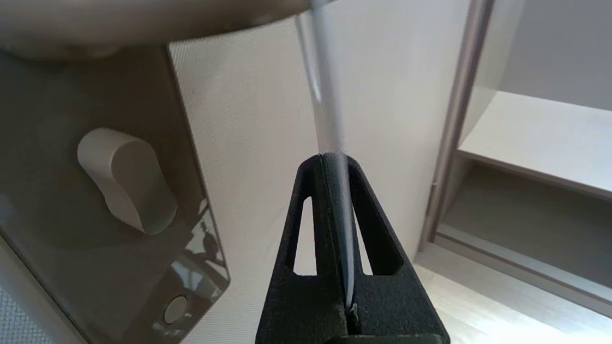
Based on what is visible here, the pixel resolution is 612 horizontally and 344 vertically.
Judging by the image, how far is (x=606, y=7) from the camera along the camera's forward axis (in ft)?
3.588

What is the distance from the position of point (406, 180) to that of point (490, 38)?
45.9 cm

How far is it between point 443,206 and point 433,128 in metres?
0.419

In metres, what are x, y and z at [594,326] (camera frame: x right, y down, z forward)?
(0.823, 0.442, 1.019)

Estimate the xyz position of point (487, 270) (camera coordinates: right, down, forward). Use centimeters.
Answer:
(59.9, 32.3, 117.3)

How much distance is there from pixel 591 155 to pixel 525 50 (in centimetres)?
44.7

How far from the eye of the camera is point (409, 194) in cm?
84.8

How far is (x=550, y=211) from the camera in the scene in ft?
4.178

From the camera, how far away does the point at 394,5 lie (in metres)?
0.445

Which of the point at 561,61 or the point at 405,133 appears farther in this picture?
the point at 561,61

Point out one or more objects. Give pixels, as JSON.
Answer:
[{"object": "sign", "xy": [329, 90]}]

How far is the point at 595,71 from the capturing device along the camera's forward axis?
1181mm

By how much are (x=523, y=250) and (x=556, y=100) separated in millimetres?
552

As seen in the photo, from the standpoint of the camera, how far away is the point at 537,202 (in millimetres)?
1306

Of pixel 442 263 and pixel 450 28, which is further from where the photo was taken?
pixel 442 263

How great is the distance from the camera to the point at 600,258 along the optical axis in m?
1.124

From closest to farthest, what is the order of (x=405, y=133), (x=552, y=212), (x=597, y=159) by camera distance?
1. (x=405, y=133)
2. (x=597, y=159)
3. (x=552, y=212)

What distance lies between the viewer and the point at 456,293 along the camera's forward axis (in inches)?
43.99
